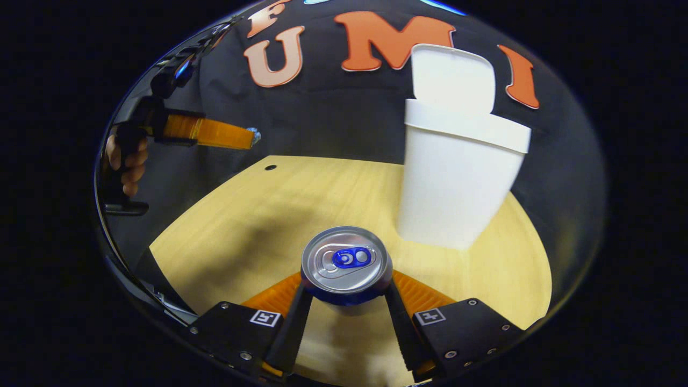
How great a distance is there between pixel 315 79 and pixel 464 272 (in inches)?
27.63

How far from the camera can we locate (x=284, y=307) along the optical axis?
0.080 meters

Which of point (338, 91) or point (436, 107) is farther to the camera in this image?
point (338, 91)

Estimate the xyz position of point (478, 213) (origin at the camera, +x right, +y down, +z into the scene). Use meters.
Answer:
(0.221, 0.028, 0.225)

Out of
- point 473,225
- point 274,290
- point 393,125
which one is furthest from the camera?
point 393,125

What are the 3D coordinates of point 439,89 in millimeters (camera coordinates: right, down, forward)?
(206, -270, 259)

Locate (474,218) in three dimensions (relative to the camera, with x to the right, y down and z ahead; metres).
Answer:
(0.222, 0.039, 0.235)

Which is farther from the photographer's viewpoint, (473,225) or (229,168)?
(229,168)

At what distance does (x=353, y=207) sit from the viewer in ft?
1.429

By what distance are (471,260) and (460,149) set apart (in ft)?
0.833

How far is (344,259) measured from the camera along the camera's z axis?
10.4 cm

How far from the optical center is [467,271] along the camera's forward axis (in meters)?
0.244

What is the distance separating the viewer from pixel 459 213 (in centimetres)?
24.3

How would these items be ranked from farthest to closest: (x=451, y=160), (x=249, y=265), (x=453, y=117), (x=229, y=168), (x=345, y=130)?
(x=229, y=168) → (x=345, y=130) → (x=249, y=265) → (x=451, y=160) → (x=453, y=117)

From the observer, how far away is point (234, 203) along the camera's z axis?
47.4 cm

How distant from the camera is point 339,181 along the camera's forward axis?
550mm

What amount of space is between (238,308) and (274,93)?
2.317 feet

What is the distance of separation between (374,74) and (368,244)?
508mm

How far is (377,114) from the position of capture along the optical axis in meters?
0.480

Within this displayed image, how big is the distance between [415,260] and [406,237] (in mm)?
62

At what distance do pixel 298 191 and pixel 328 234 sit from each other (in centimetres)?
42.1

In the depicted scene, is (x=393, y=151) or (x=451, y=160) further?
(x=393, y=151)

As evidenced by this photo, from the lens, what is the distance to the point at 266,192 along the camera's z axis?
52.2cm
